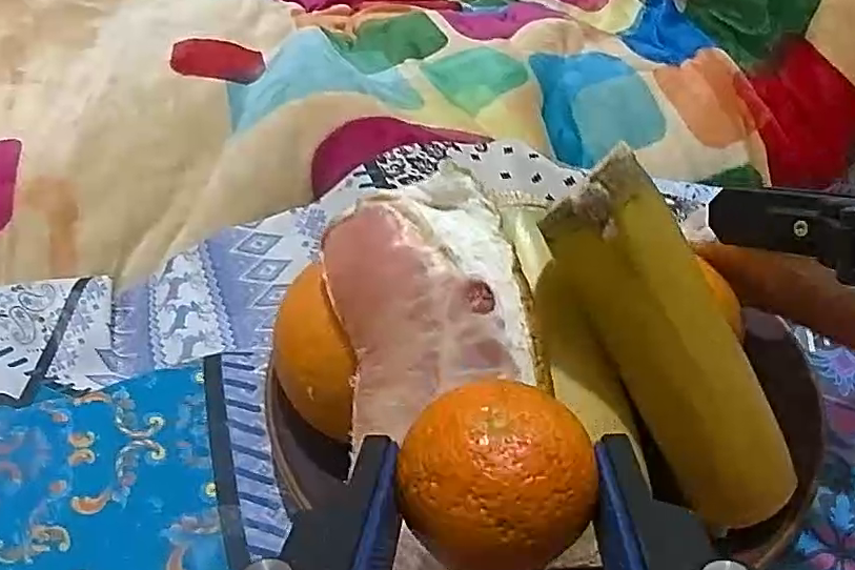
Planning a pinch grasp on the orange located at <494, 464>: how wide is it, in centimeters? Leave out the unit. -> 3.4
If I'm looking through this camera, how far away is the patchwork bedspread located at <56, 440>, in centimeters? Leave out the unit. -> 18.8
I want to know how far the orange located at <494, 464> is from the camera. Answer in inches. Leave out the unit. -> 4.0
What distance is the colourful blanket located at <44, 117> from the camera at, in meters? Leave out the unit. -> 0.387
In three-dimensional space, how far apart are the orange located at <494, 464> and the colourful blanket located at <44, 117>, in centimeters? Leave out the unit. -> 47.3
